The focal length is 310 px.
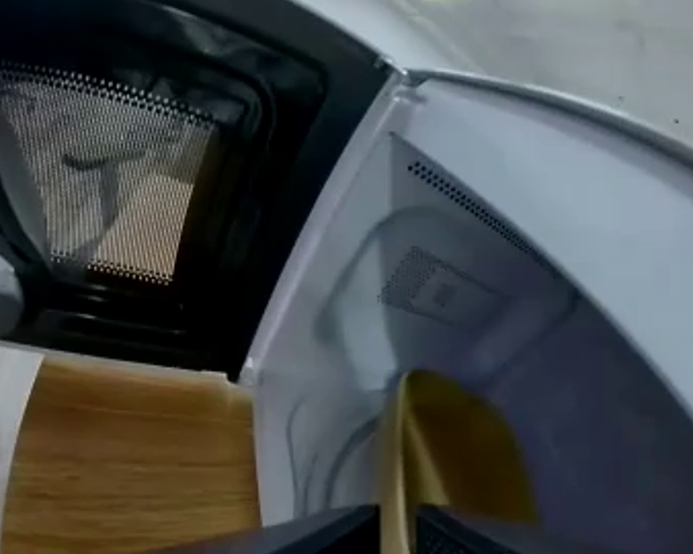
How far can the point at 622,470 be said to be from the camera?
0.560 feet

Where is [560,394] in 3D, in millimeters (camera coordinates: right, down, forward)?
(218, 112, 255)

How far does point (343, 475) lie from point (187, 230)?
17.5cm

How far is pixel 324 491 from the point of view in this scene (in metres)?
0.15

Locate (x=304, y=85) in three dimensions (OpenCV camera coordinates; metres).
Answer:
(-0.021, -0.088, 0.142)

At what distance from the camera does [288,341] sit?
0.22m

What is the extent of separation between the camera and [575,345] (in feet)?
0.84

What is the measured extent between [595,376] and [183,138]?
0.36 metres

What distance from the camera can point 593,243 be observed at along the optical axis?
0.05m

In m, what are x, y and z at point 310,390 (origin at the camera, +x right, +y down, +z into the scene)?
(-0.028, 0.080, 0.216)

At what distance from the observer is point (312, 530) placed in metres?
0.07

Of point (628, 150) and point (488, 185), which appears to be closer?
point (628, 150)

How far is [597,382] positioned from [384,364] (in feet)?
0.69

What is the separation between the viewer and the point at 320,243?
0.599 ft

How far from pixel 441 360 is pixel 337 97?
24.8 centimetres

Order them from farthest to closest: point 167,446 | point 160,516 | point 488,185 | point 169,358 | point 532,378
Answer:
1. point 532,378
2. point 169,358
3. point 167,446
4. point 160,516
5. point 488,185

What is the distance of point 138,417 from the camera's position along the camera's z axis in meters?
0.19

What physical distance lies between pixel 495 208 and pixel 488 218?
0.12m

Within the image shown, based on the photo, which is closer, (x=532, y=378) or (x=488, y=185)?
(x=488, y=185)

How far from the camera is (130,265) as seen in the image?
0.609ft

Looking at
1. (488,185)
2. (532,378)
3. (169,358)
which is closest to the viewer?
(488,185)

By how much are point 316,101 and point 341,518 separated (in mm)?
171

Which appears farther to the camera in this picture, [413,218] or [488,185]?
[413,218]
